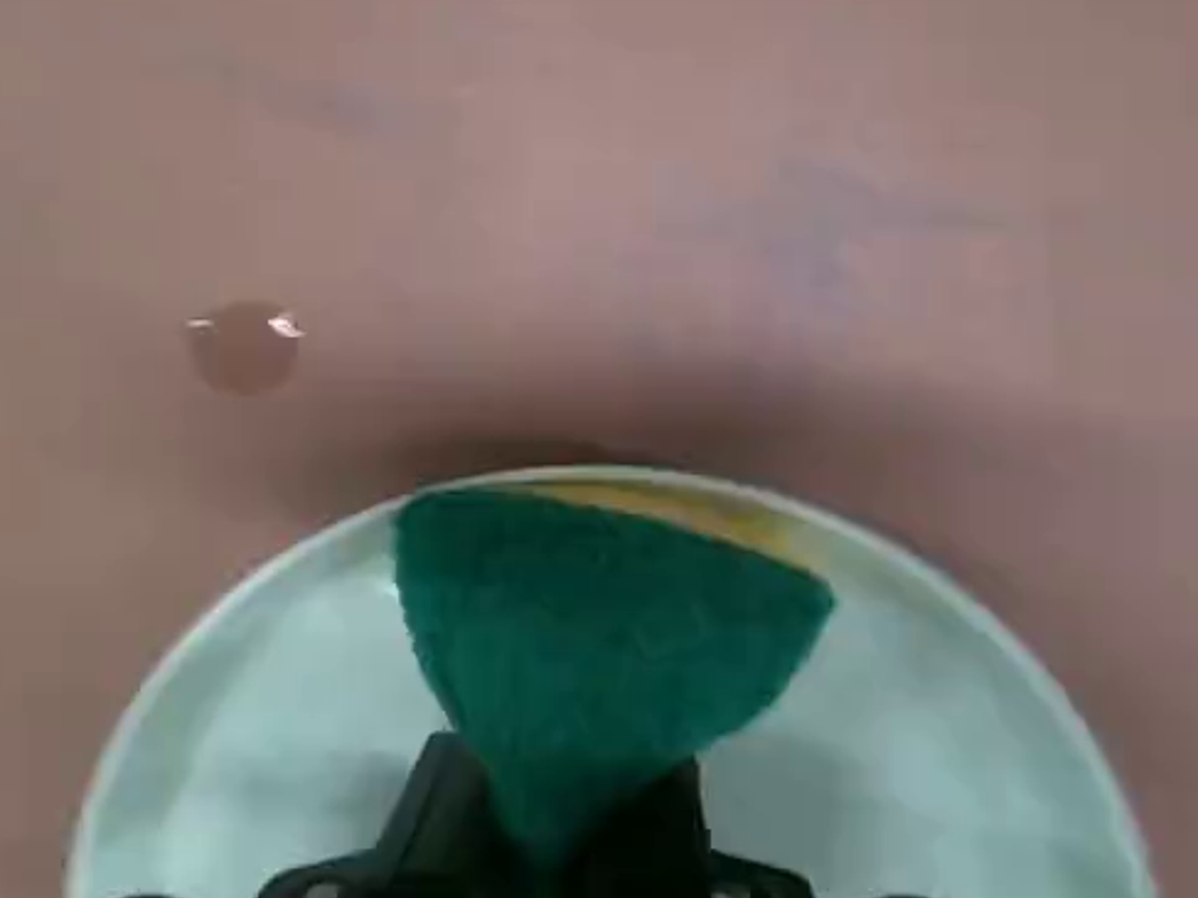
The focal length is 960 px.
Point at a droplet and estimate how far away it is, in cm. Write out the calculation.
Position in the image: (244, 340)
Opposite edges: (195, 365), (300, 330)
Apparent size = sqrt((300 - 195)**2 + (365 - 330)**2) = 111 px
Actual size ~ 2.0 cm
Depth = focal length * actual size / apparent size = 960 * 2.0 / 111 = 17.3 cm
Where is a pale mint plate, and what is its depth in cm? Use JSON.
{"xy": [921, 763], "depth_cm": 16.4}
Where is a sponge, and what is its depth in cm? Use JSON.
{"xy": [594, 640], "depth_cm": 12.9}
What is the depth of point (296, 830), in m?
0.174
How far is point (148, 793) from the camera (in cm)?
16.5
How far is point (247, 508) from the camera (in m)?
0.170
